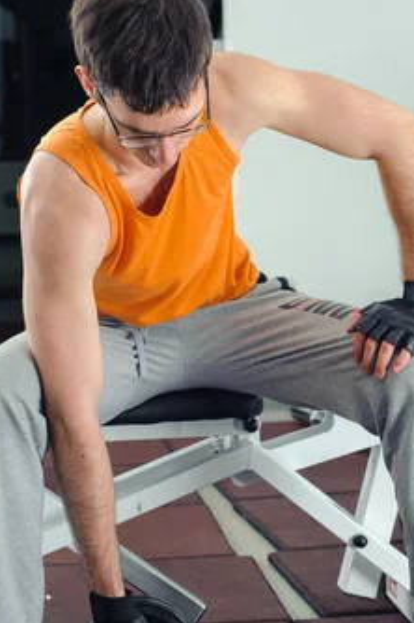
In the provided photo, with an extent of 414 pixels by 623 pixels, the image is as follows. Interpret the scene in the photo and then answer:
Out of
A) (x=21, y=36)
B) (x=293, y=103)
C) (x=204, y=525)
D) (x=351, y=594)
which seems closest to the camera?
(x=293, y=103)

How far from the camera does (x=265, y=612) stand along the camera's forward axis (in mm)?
2407

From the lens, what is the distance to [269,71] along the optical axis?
2032 millimetres

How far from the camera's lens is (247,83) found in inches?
78.8

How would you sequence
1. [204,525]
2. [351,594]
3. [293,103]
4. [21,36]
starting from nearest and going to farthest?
[293,103] < [351,594] < [204,525] < [21,36]

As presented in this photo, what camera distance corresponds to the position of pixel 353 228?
13.0ft

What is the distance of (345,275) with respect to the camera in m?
3.96

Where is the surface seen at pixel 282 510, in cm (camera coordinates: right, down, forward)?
(16, 41, 304)

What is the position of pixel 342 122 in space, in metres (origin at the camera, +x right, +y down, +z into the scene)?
(0.19, -0.26, 2.04)

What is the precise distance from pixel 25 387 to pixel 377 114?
63cm

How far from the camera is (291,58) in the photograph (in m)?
3.86

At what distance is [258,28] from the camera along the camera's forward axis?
12.6 ft

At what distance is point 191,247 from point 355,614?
0.74m

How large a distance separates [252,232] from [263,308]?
5.74ft

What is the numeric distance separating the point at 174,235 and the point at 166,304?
0.55 ft

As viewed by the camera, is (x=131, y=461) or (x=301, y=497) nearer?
(x=301, y=497)

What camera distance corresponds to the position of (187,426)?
215cm

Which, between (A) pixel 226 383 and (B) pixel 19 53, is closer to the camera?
(A) pixel 226 383

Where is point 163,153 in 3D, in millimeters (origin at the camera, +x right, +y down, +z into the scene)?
(-52, -188, 1763)

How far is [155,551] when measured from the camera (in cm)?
280

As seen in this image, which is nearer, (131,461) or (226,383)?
(226,383)

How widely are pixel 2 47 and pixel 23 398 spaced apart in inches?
85.5

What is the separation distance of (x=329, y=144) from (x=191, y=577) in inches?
36.4
